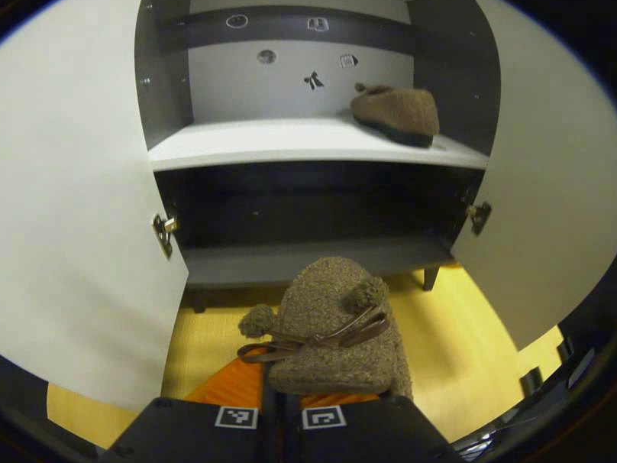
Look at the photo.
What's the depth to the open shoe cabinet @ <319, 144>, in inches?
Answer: Roughly 10.6 in.
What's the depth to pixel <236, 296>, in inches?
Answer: Roughly 19.2 in.
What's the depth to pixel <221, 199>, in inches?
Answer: Roughly 21.8 in.
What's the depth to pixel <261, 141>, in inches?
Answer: Roughly 10.9 in.
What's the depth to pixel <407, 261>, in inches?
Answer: Roughly 16.2 in.
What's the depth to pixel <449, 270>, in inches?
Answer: Roughly 22.3 in.
